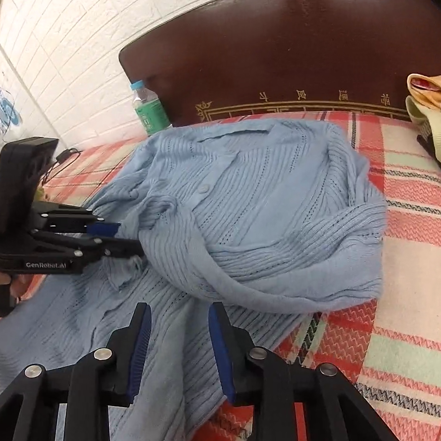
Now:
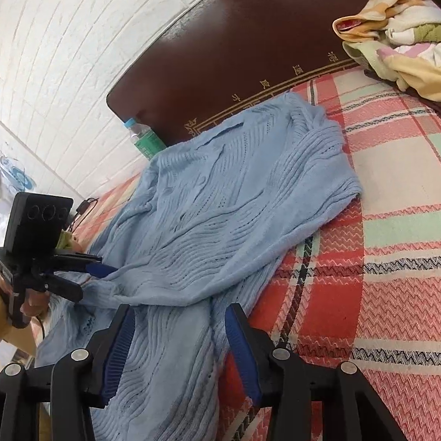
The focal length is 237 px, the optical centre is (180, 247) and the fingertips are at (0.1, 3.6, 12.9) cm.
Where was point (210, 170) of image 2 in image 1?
[217, 179]
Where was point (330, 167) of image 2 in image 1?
[364, 257]
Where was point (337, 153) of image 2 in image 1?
[377, 243]
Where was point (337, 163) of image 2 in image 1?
[372, 256]
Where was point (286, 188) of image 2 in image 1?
[307, 257]
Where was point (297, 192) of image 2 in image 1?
[318, 268]
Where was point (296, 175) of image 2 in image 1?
[327, 250]
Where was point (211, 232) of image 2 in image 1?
[206, 265]
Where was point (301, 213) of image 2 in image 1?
[310, 290]
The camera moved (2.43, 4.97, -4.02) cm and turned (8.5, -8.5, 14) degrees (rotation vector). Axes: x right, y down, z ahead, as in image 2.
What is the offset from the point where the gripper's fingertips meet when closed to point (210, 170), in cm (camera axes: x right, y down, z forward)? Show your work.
Same point in image 1: (217, 179)
Lens distortion: small
Corrected for the turn = (217, 179) rotated by (-8.5, 8.5, -14) degrees = (238, 203)
Disparity in y = 203 - 170 = 33 px
Pixels from centre = 203 - 247 = -44 px
Depth = (focal length * move down - pixels from centre * move ahead) / disparity = (237 * 4.97 - (-44) * (-4.02)) / 33 = (1177.89 - 176.88) / 33 = 1001.01 / 33 = 30.3 cm
Right of the camera: about 4.1 cm
Down from the camera: about -10.4 cm
From the fingertips = (right, down, depth) - fingertips = (4.1, -10.4, 30.3) - (0.1, 3.6, 12.9) = (4.0, -14.0, 17.4) cm
Between the fingers? no
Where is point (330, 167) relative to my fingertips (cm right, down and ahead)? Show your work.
Same point in image 1: (364, 257)
Lens distortion: too large to triangulate
Depth by eye: about 13.4 cm
Right of the camera: about 10.5 cm
Down from the camera: about -5.6 cm
From the fingertips = (right, down, depth) - fingertips = (10.5, -5.6, 13.4) - (0.1, 3.6, 12.9) = (10.4, -9.2, 0.5) cm
Between the fingers? no
